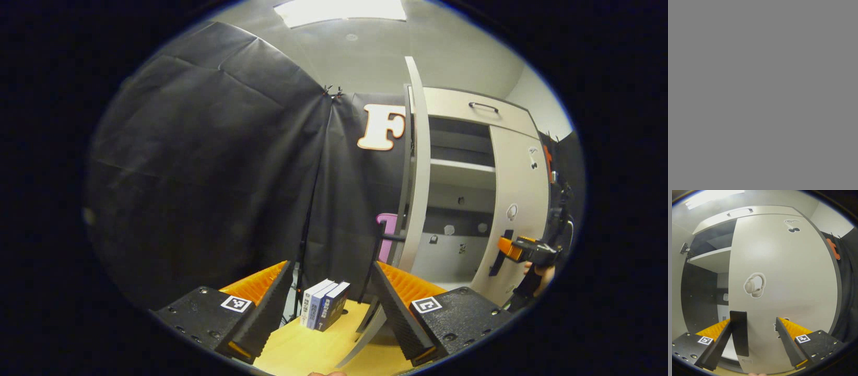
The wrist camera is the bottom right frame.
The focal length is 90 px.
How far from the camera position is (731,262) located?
0.562 feet

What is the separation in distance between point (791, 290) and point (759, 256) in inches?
4.12

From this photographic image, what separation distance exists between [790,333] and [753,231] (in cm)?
26.0

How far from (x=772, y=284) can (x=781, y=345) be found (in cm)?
17.0

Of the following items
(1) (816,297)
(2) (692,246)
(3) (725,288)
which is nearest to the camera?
(1) (816,297)

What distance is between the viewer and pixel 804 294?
0.156 meters

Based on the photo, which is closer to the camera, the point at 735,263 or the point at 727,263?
the point at 735,263

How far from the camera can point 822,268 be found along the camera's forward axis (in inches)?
6.27

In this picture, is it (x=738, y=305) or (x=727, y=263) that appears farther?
(x=727, y=263)

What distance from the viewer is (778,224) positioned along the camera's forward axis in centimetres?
18.6

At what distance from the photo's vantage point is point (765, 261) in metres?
0.169

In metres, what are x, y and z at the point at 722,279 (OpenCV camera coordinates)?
(-0.263, -0.030, 0.468)

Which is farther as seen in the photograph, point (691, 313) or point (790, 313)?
point (691, 313)

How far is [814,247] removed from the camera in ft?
0.550

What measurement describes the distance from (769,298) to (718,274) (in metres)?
0.445

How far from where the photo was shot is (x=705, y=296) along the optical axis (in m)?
0.346

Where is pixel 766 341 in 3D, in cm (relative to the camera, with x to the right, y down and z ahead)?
(1.0, 15.3, 14.8)

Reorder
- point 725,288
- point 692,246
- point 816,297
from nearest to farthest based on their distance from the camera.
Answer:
1. point 816,297
2. point 692,246
3. point 725,288

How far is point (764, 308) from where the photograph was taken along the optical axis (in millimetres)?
157

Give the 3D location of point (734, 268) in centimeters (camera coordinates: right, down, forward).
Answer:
(-6.6, -3.6, 16.9)

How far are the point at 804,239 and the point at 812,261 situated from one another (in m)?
0.072

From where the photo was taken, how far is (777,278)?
163mm

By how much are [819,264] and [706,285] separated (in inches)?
19.11
